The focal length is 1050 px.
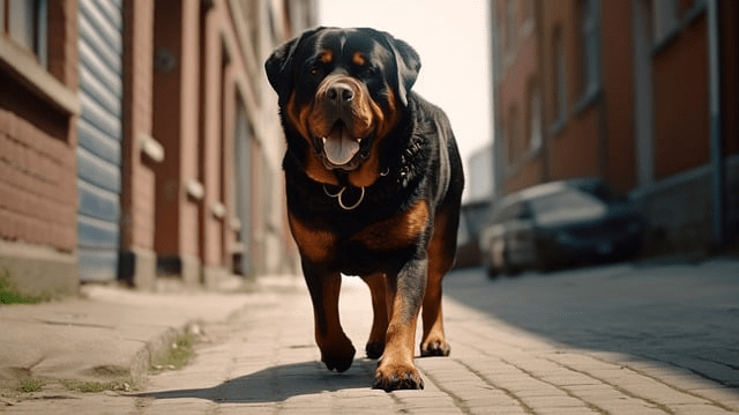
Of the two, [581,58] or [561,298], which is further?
[581,58]

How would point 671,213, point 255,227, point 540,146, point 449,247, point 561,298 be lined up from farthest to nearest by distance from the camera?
point 540,146
point 255,227
point 671,213
point 561,298
point 449,247

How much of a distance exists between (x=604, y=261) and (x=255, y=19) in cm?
1013

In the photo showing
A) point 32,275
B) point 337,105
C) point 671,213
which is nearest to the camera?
point 337,105

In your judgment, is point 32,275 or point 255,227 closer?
point 32,275

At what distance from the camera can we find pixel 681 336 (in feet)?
16.9

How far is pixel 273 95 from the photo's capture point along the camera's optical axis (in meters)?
27.9

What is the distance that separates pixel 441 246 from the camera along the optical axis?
4777 millimetres

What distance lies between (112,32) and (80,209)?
1.84m

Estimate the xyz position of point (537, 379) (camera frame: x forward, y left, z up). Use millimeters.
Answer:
(3828, -611, -626)

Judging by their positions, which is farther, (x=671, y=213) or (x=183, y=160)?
(x=671, y=213)

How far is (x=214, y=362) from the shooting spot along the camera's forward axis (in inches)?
194

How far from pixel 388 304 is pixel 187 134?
7512 mm

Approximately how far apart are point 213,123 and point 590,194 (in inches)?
218

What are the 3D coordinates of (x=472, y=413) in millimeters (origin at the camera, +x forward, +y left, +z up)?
(3148, -309, -615)

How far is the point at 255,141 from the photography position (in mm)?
21734

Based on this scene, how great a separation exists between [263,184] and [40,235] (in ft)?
56.0

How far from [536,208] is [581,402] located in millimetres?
12088

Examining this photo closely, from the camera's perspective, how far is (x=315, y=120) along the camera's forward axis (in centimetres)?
386

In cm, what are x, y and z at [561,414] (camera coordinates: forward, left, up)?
(307, -56, -60)

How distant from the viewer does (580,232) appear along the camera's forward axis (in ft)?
47.2

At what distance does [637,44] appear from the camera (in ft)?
53.6

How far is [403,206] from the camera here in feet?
13.2
